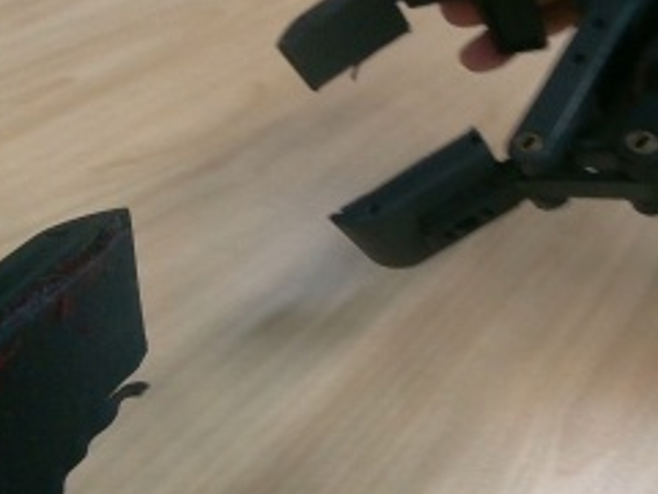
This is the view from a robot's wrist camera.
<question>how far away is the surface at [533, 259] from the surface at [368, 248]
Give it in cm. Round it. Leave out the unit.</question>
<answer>16</answer>
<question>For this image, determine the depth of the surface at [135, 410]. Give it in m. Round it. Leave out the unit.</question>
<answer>0.21</answer>
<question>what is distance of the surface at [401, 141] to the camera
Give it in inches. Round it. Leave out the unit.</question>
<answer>12</answer>
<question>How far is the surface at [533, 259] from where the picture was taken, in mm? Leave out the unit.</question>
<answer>276</answer>
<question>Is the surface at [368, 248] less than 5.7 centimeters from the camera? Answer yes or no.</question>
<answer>No.</answer>
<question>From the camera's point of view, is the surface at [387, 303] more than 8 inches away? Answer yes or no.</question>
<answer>Yes.</answer>
